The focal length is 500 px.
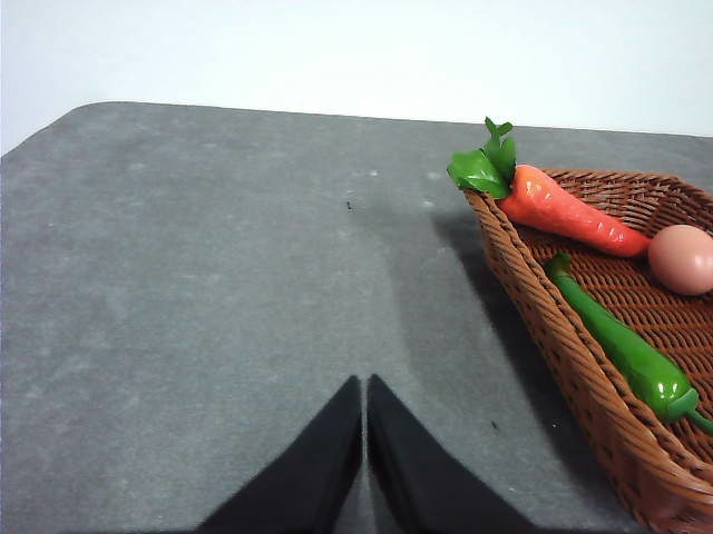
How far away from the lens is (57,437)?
0.246 m

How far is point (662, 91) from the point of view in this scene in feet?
2.348

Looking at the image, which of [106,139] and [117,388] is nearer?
[117,388]

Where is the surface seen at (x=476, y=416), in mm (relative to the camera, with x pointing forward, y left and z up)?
(276, -61, -81)

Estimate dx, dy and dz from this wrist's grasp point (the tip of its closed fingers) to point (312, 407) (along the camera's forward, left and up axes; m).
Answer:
(0.149, 0.029, -0.046)

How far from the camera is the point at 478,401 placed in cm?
28.6

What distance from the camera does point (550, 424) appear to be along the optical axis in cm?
27.5

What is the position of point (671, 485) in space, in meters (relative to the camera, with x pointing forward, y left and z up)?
(0.178, -0.107, -0.077)

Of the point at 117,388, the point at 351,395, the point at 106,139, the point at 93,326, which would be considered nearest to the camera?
the point at 351,395

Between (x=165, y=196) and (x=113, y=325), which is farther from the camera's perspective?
(x=165, y=196)

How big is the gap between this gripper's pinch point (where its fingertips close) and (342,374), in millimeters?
176

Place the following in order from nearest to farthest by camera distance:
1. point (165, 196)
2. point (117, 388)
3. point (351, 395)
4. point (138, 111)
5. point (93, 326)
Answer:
point (351, 395), point (117, 388), point (93, 326), point (165, 196), point (138, 111)

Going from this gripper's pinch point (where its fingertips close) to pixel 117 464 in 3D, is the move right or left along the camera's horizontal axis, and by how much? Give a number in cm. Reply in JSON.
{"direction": "left", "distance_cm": 11.6}

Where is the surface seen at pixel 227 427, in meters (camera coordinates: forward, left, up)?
(0.258, 0.070, -0.082)

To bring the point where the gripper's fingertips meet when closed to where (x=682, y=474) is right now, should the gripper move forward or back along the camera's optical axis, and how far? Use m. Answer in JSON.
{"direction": "forward", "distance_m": 0.054}

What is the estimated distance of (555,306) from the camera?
0.256m

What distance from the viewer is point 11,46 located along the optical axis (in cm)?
64.3

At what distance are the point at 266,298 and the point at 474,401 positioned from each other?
6.05 inches

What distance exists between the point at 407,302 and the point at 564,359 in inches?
4.94

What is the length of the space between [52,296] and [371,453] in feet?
0.984

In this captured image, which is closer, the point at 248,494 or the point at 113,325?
the point at 248,494

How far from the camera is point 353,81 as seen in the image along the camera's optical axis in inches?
27.24

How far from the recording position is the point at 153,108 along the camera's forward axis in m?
0.680

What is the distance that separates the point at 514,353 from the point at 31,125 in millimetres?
718

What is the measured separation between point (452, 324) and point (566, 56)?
516 millimetres

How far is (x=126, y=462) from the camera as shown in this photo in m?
0.238

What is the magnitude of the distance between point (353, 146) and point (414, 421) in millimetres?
548
